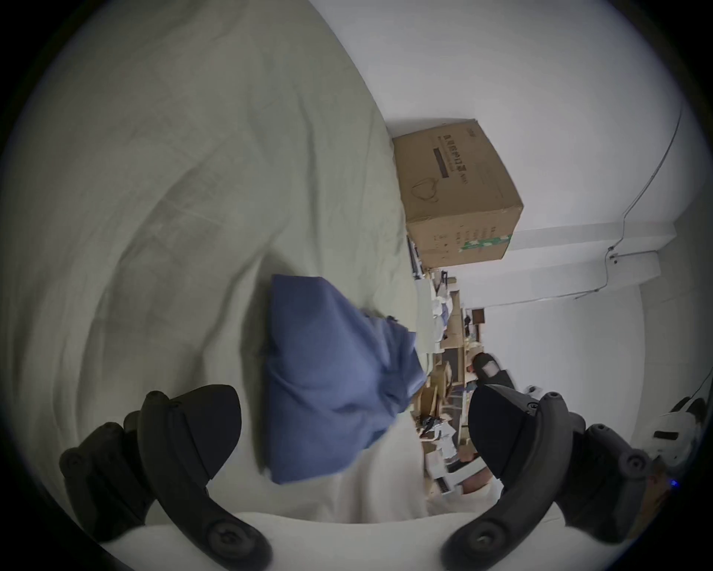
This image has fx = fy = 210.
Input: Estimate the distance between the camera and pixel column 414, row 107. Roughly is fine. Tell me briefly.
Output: Approximately 0.78 metres.
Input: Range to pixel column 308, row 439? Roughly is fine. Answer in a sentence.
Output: The depth is 0.12 metres.
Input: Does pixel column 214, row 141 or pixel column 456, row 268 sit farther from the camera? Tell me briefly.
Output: Probably pixel column 456, row 268.
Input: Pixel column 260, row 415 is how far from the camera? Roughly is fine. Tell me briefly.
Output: 0.12 metres, roughly.
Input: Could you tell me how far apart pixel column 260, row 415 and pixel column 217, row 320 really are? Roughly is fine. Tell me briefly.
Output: About 0.07 metres apart.
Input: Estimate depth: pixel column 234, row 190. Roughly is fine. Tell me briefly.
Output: Approximately 0.12 metres.
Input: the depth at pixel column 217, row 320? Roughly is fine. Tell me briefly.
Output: Somewhere near 0.10 metres.
